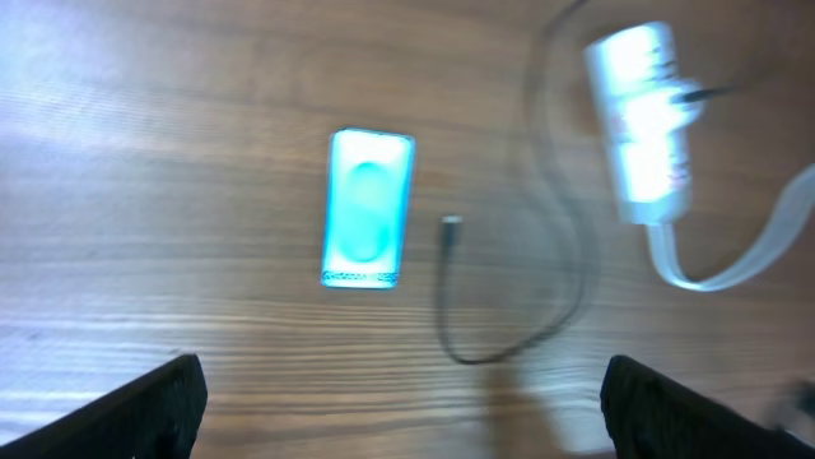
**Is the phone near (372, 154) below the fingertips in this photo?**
No.

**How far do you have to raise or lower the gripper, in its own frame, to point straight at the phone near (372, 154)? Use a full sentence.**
The gripper's vertical error to the phone near (372, 154), expressed in its own frame, is 3.0 cm down.

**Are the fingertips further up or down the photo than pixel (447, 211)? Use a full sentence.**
In the photo, the fingertips appear further down.

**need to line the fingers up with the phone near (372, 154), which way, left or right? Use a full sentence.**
Relative to my fingers, the phone near (372, 154) is on my left.

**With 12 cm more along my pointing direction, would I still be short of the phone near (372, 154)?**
yes

